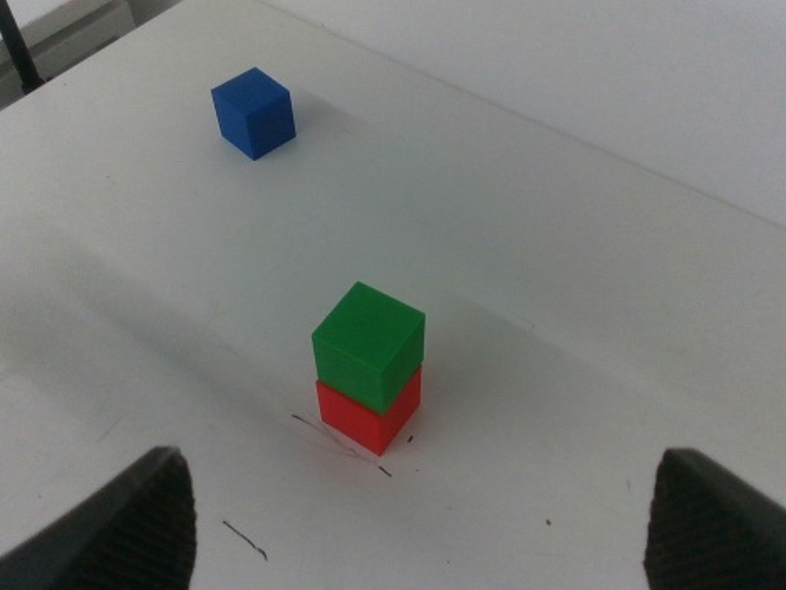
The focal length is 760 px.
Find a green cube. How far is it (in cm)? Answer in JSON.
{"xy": [369, 341], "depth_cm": 43.6}
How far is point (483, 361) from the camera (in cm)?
55.6
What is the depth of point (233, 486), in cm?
49.9
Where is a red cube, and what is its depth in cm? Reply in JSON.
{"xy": [371, 416], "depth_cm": 47.5}
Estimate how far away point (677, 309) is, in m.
0.584
